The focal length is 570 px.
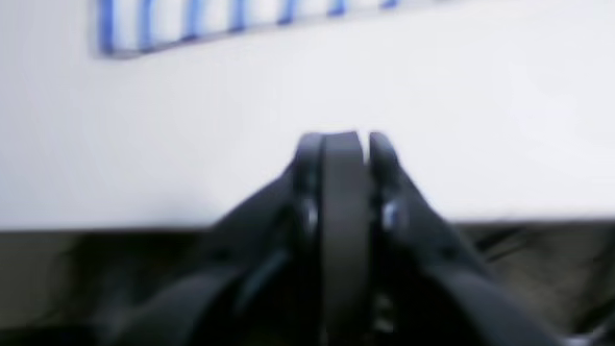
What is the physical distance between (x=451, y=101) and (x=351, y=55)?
0.122 feet

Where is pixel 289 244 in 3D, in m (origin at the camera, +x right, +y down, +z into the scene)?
(-0.003, 0.011, 0.090)

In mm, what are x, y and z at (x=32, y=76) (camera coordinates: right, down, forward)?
(-106, -37, 226)

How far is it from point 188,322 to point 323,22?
0.143 metres

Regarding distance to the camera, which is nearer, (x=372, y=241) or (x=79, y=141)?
(x=372, y=241)

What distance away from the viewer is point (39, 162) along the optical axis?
0.216 m

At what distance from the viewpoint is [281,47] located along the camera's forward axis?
197mm

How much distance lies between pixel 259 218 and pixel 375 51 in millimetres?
110

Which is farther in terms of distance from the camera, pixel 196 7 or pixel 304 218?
pixel 196 7

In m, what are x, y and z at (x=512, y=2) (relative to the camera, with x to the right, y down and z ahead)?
(0.065, -0.054, 0.177)

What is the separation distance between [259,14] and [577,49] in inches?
4.19

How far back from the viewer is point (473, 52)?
17.7cm

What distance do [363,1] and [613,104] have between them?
0.086 m

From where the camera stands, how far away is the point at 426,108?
178 mm

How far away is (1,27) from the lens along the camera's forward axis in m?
0.237

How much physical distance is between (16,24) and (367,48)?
5.76 inches

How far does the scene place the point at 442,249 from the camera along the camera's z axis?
8.6cm

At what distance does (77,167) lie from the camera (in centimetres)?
21.1

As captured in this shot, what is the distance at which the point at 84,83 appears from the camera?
0.218 meters

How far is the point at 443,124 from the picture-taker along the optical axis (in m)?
0.175

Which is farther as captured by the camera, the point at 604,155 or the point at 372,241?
the point at 604,155
